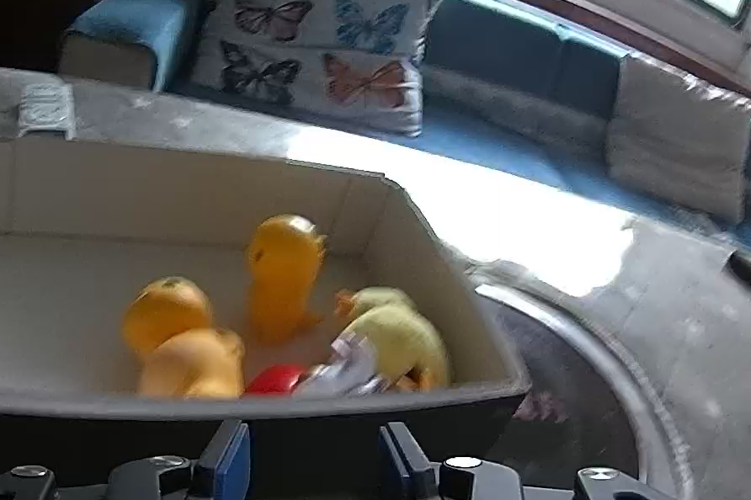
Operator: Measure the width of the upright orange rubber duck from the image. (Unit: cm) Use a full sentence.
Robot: To grasp the upright orange rubber duck, the gripper must open about 3.4 cm.
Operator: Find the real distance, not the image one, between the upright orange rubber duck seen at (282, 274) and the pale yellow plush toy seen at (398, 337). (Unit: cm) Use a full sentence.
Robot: Taking depth into account, the upright orange rubber duck and the pale yellow plush toy are 6.6 cm apart.
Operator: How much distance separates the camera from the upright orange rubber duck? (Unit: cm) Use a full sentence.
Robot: The upright orange rubber duck appears at a camera distance of 31.3 cm.
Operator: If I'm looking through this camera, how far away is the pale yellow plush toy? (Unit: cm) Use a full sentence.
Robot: Measured from the camera, the pale yellow plush toy is 29.3 cm away.
